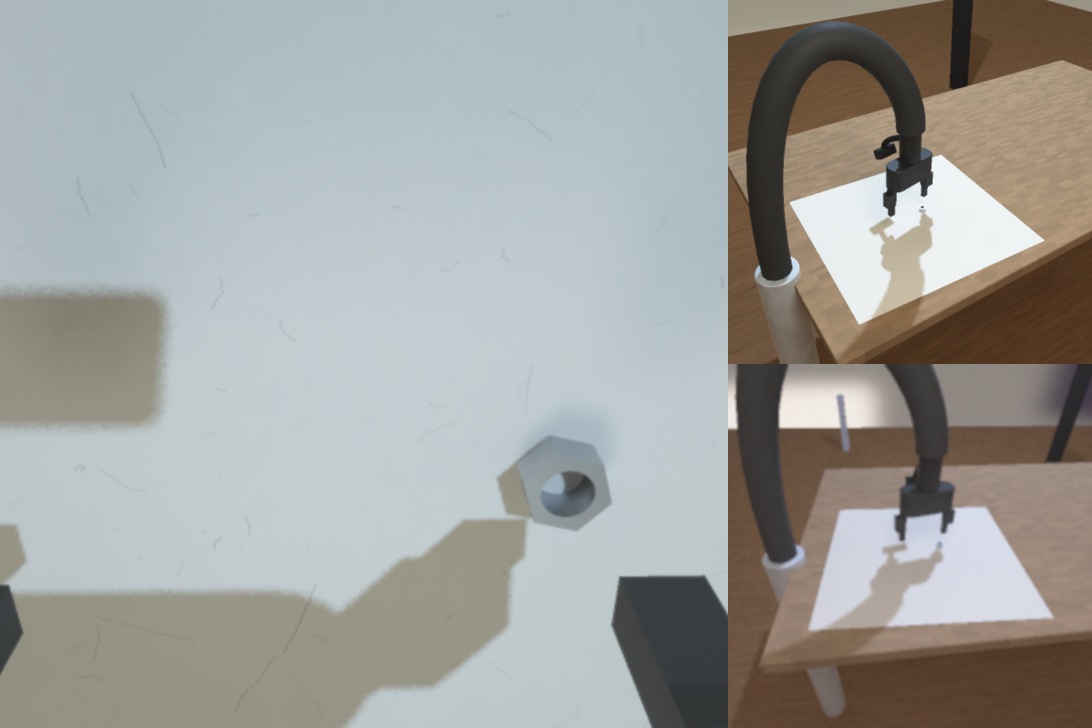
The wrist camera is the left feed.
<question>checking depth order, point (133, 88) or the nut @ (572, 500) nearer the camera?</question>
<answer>point (133, 88)</answer>
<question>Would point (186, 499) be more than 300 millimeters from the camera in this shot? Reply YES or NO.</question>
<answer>NO</answer>
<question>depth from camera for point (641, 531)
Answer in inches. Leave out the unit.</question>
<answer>6.3</answer>
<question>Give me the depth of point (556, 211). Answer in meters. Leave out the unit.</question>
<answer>0.134</answer>
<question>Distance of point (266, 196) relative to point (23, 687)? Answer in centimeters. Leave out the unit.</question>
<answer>13.6</answer>
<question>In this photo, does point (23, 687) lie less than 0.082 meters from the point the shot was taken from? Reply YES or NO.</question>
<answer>NO</answer>
